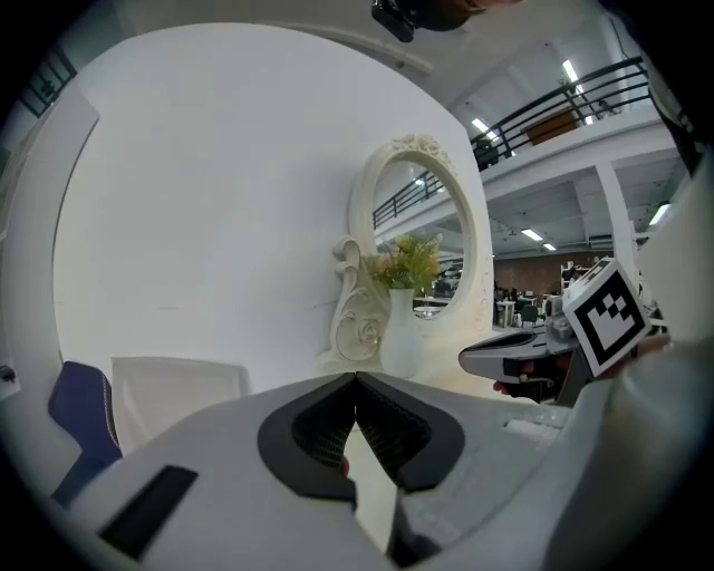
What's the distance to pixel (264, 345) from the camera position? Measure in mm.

365 mm

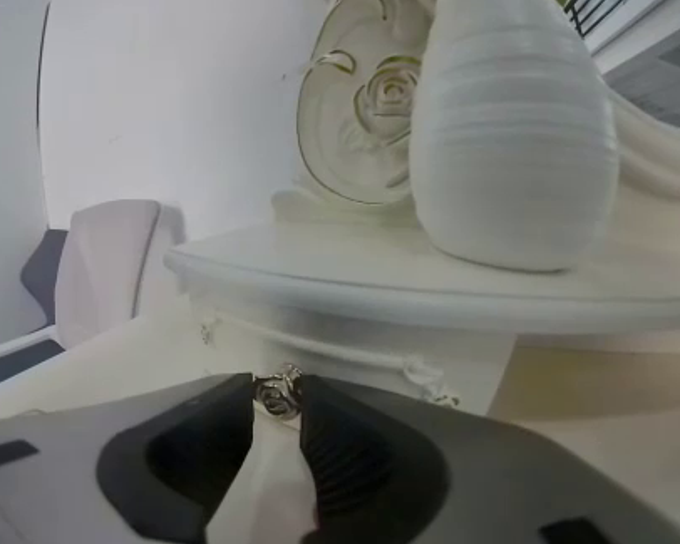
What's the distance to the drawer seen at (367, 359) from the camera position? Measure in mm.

107 mm

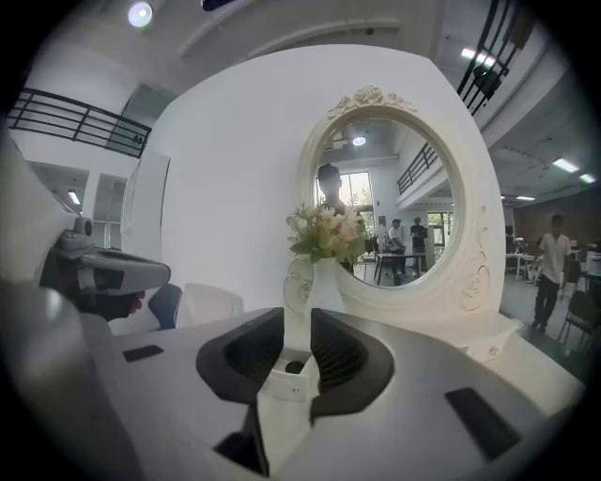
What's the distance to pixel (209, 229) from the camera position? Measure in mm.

631 mm

